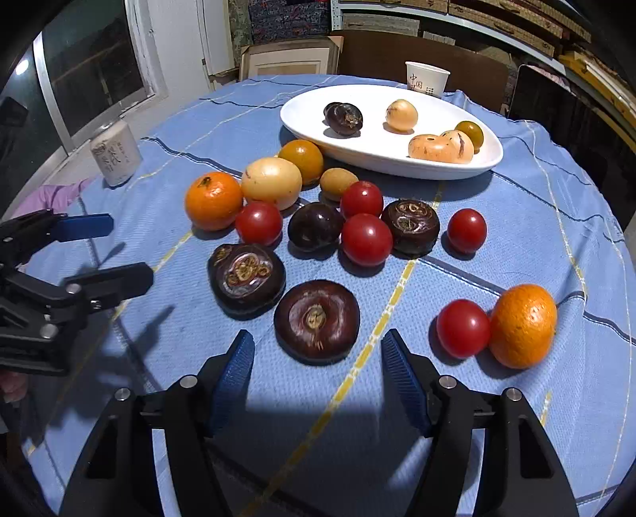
Please give distance of the surface at (494, 213) from the surface at (164, 197). Use millimeters. Number only. -> 318
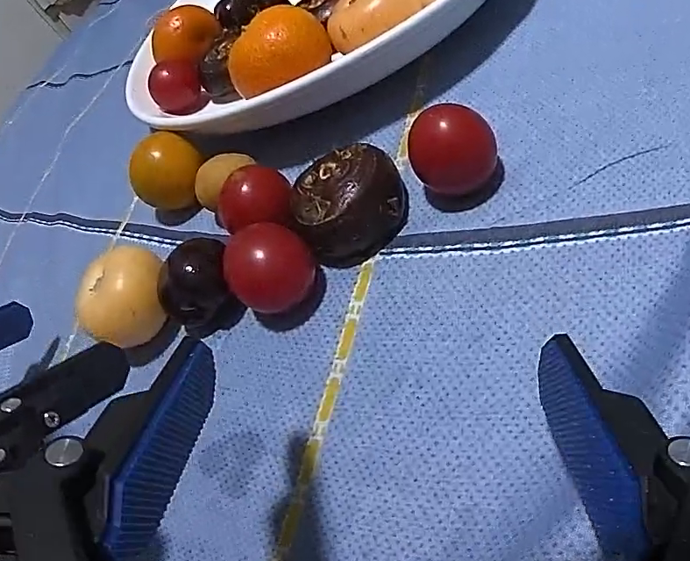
Please give distance of the surface at (579, 84) from the surface at (523, 18). Use millimeters. Number only. -> 55
